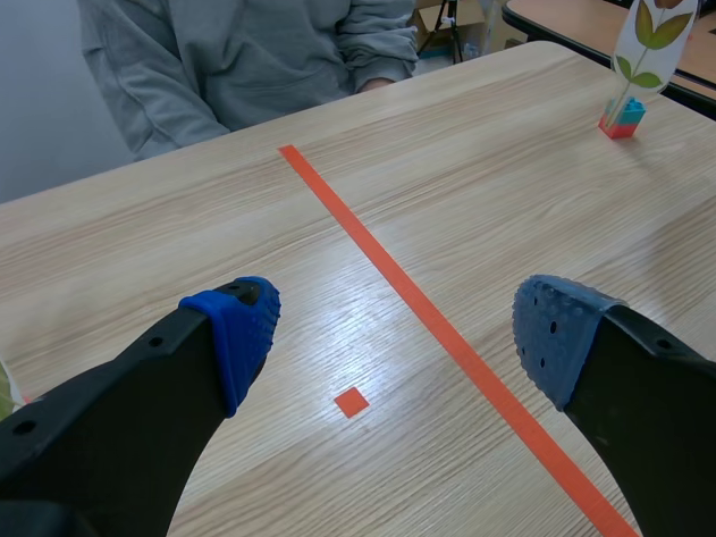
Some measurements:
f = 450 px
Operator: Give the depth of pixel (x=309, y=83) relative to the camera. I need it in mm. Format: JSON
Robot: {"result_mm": 770}
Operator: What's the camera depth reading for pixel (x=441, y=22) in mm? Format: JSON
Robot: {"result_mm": 2066}
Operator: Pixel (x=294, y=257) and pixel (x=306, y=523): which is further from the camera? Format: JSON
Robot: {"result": "pixel (x=294, y=257)"}
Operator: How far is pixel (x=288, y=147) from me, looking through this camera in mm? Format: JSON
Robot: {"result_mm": 560}
